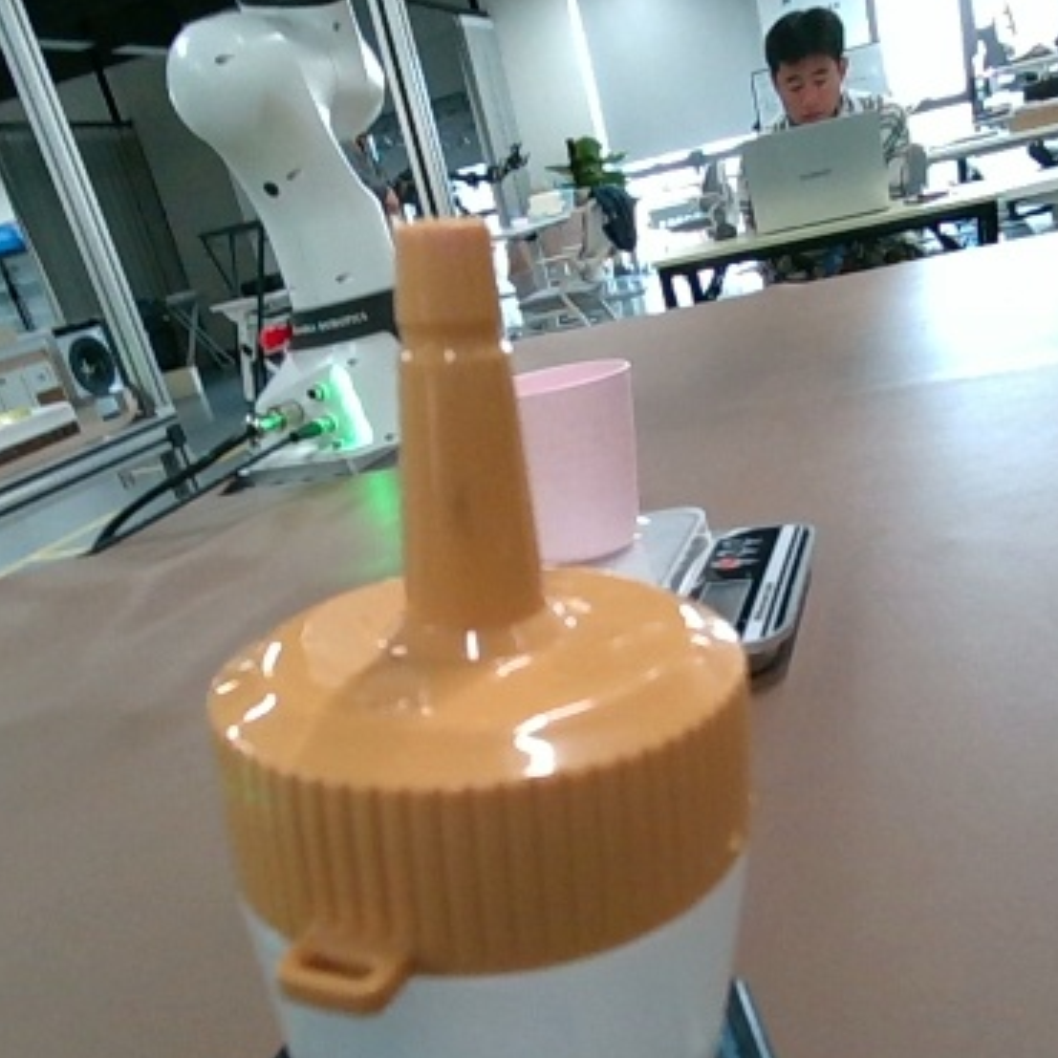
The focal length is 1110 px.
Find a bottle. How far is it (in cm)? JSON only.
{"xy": [483, 755], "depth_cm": 9.4}
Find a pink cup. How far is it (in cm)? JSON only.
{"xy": [572, 405], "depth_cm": 48.3}
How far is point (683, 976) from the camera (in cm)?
10.9
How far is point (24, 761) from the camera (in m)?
0.55
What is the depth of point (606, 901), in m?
0.10
